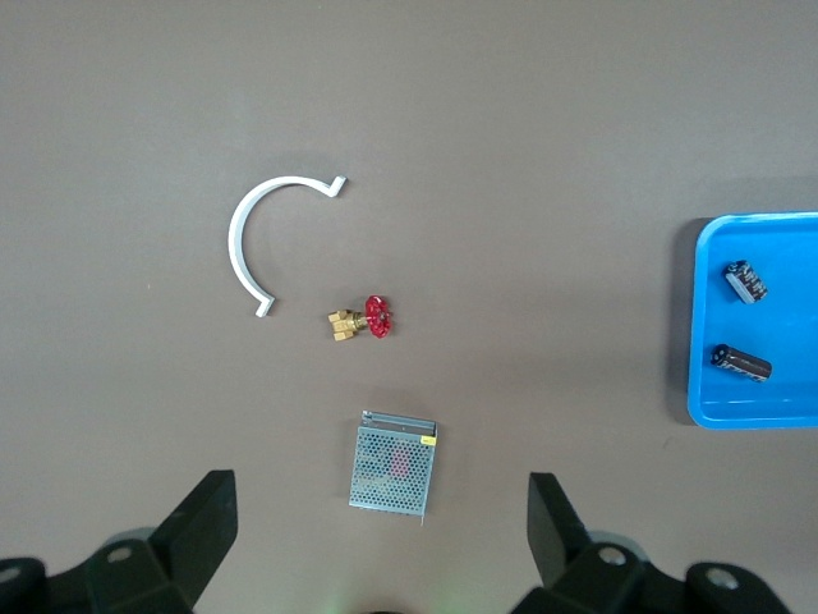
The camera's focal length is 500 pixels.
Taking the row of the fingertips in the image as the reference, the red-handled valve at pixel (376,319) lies above it.
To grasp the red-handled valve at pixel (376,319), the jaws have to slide left.
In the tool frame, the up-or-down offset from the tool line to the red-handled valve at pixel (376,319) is 17 millimetres up.
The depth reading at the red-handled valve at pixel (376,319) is 590 millimetres.
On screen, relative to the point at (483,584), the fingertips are higher.
